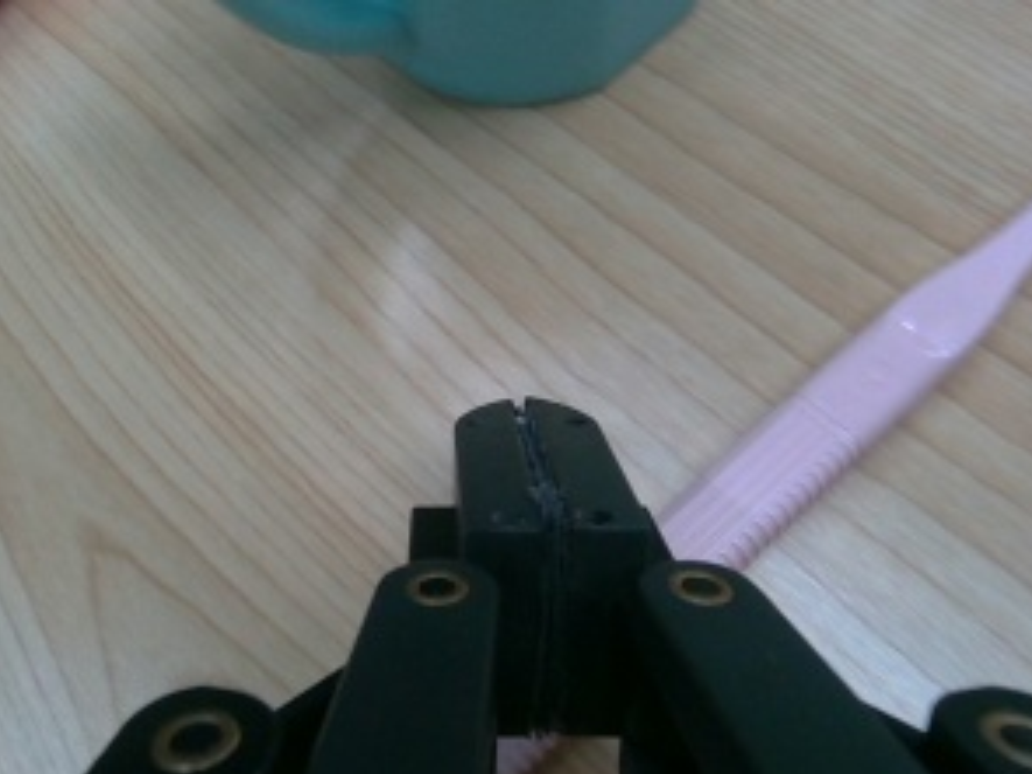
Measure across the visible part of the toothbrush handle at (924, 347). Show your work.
Actual span ≈ 1.2 cm
Edges: (888, 309), (945, 370)
Span in pixels = sqrt((945 - 888)^2 + (370 - 309)^2) = 83 px
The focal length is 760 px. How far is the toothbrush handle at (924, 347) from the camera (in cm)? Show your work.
Depth = focal length * actual span / span in pixels = 760 * 1.2 / 83 = 11.0 cm
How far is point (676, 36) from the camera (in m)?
0.148
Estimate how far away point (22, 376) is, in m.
0.141
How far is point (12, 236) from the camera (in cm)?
15.6
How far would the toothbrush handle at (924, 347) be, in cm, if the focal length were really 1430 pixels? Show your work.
Depth = focal length * actual span / span in pixels = 1430 * 1.2 / 83 = 20.7 cm
